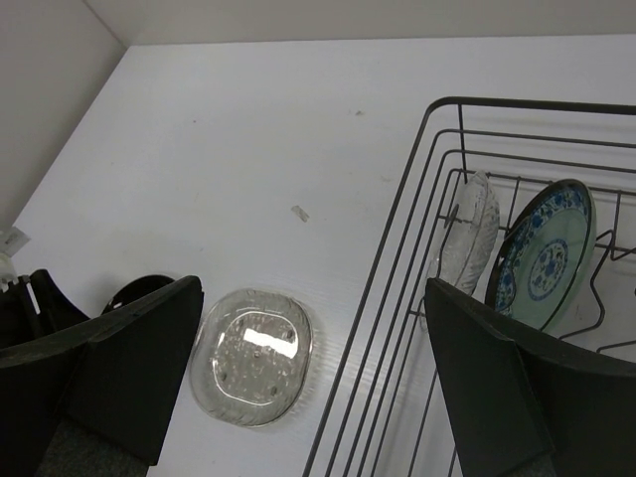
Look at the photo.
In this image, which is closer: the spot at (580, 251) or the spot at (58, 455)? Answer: spot at (58, 455)
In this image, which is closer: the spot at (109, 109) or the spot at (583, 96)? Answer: spot at (583, 96)
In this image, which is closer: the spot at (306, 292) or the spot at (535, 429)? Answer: spot at (535, 429)
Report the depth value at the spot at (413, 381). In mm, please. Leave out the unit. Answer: 378
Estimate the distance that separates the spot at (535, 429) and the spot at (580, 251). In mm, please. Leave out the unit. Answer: 240
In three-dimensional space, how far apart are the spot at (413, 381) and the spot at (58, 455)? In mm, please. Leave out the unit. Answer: 348
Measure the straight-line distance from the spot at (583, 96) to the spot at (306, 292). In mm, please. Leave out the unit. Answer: 395
